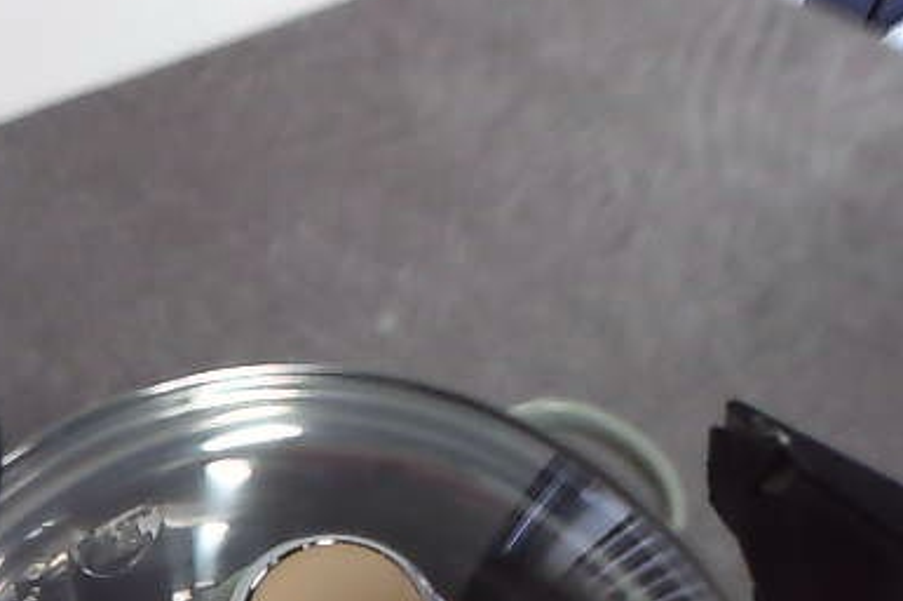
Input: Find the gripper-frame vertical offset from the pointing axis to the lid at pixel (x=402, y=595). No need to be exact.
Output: Down: 3 in
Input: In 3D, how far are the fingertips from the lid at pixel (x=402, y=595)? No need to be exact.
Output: Around 5 in
